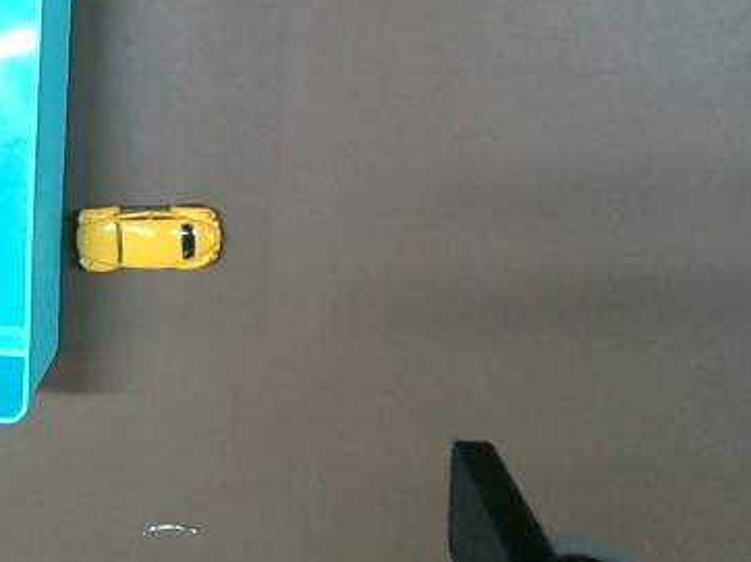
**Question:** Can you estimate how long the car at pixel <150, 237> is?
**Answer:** 10.4 centimeters.

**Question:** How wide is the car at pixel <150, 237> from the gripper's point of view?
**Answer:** 4.4 centimeters.

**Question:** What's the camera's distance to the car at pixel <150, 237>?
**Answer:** 57.9 centimeters.

